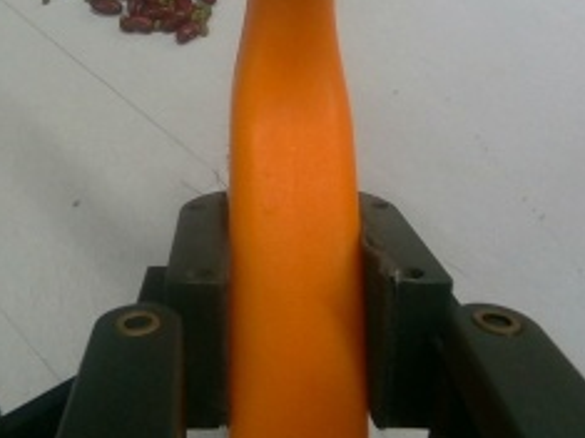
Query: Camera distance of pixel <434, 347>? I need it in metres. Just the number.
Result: 0.078
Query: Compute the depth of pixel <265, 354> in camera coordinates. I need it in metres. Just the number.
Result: 0.082
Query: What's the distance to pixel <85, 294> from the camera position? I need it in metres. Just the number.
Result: 0.184
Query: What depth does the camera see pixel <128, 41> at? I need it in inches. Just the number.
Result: 9.7
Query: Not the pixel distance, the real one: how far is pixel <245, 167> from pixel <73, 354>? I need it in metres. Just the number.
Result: 0.118
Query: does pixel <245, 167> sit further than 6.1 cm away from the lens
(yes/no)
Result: Yes
